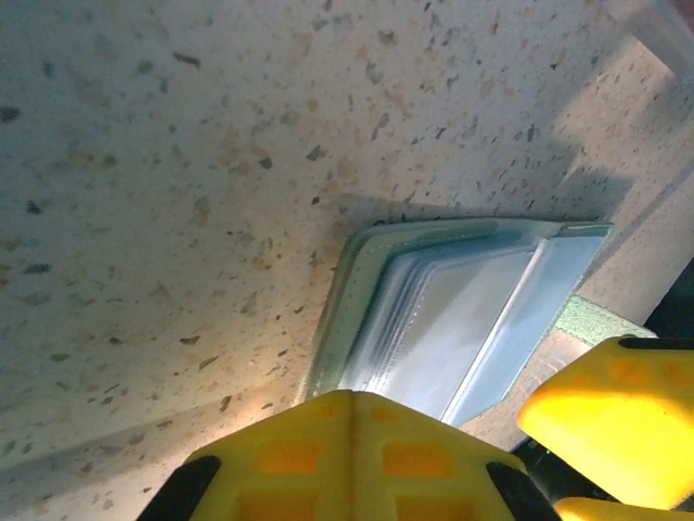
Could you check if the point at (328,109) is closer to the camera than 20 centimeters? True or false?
True.
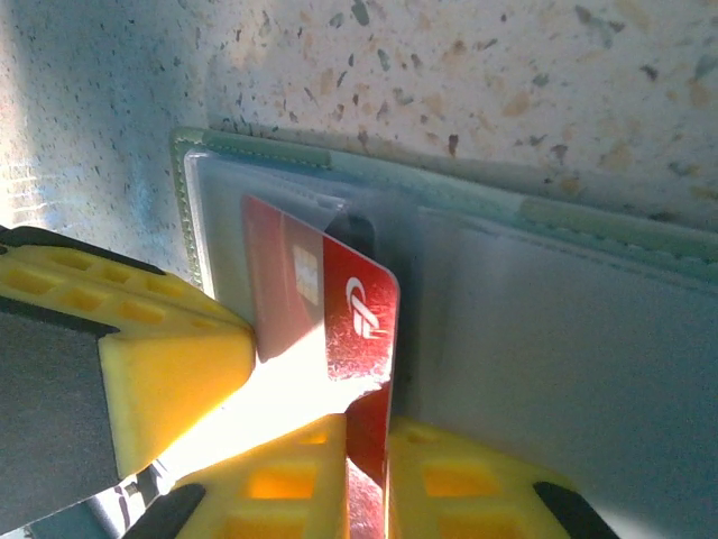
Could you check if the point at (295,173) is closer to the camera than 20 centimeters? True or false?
True.
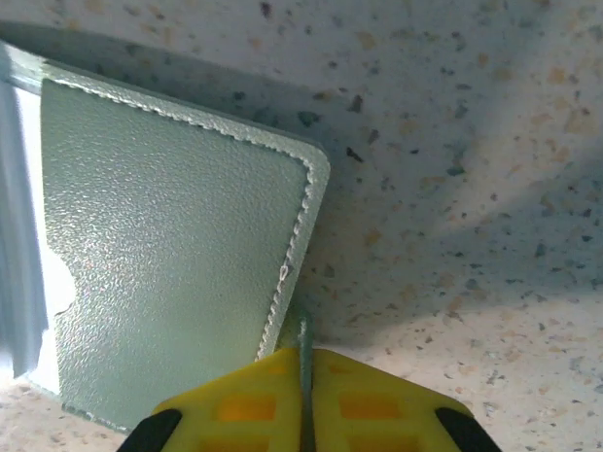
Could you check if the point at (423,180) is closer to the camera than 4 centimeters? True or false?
False.
